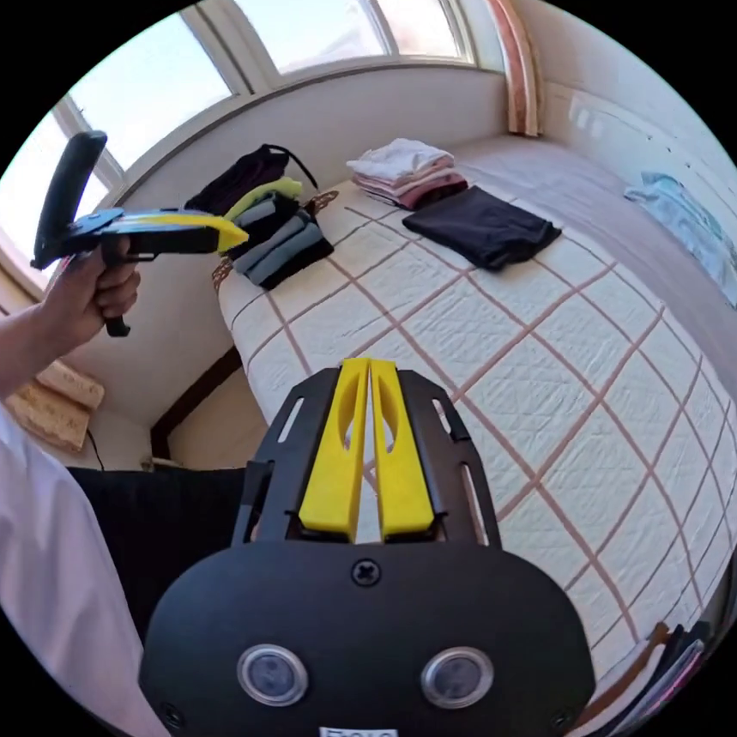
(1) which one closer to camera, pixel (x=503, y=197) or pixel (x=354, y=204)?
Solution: pixel (x=503, y=197)
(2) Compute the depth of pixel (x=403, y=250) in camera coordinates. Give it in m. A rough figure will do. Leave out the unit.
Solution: 0.51
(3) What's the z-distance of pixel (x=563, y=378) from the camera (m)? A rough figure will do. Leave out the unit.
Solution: 0.30
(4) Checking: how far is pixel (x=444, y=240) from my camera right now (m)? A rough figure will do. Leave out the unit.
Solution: 0.48
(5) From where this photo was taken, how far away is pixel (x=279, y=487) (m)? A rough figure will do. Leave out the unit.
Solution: 0.06
